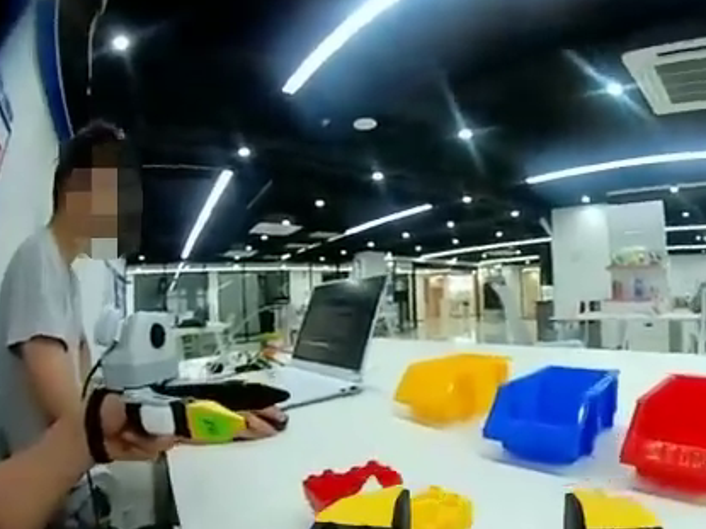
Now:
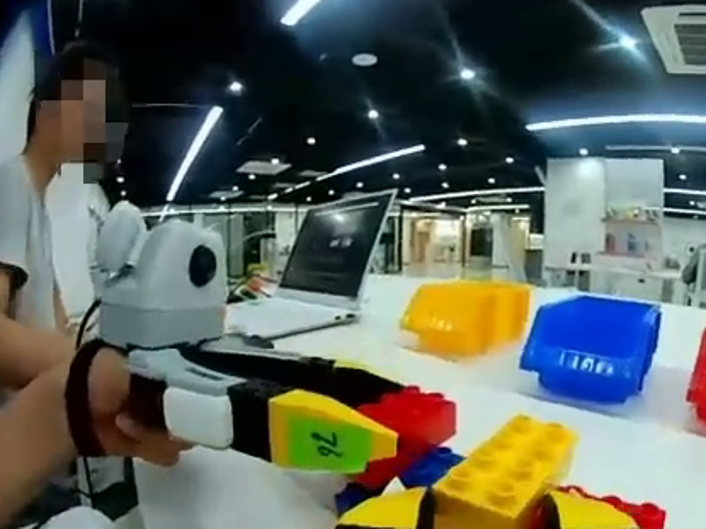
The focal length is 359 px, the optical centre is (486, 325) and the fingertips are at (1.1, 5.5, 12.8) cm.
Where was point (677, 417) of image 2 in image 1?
[621, 476]
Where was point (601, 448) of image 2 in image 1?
[538, 509]
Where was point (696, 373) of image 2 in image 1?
[628, 437]
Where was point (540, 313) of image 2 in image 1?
[501, 389]
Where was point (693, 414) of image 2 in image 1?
[633, 473]
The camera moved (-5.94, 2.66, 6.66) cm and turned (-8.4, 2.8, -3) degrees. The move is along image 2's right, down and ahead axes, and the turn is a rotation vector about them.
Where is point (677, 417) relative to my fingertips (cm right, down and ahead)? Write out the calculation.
Same point in image 1: (621, 476)
Lens distortion: too large to triangulate
Depth: about 28.1 cm
Right of the camera: about 17.1 cm
Down from the camera: about 8.3 cm
Offset = (right, down, depth) - fingertips = (17.1, 8.3, 28.1) - (1.1, 5.5, 12.8) = (16.0, 2.8, 15.3) cm
Would the fingertips close on that exact spot? no
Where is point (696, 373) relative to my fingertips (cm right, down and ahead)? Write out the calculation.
Same point in image 1: (628, 437)
Lens distortion: too large to triangulate
Depth: about 26.1 cm
Right of the camera: about 17.5 cm
Down from the camera: about 4.0 cm
Offset = (right, down, depth) - fingertips = (17.5, 4.0, 26.1) - (1.1, 5.5, 12.8) = (16.4, -1.5, 13.3) cm
Would the fingertips close on that exact spot? no
